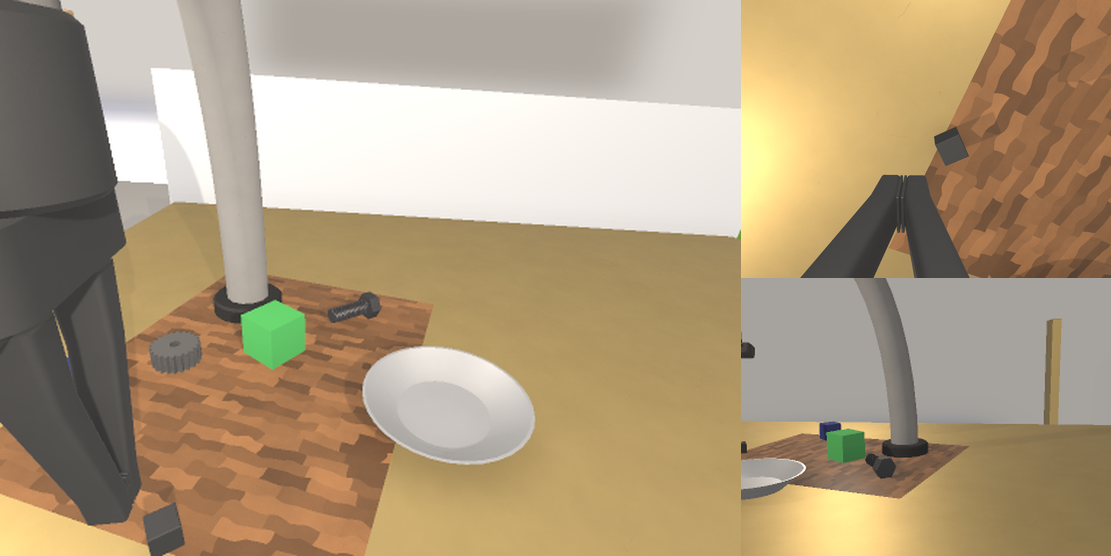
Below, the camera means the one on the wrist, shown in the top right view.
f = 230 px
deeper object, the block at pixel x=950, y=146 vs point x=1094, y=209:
point x=1094, y=209
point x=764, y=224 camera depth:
0.23 m
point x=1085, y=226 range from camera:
0.23 m
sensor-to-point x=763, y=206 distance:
0.22 m
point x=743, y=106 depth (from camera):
0.19 m
